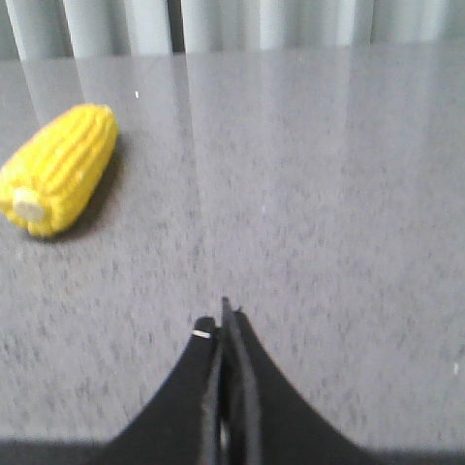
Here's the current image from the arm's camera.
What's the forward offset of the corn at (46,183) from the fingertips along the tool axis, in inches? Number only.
6.5

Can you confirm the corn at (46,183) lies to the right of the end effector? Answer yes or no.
no

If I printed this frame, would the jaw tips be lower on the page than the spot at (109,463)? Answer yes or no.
no

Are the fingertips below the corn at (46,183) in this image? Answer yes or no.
yes

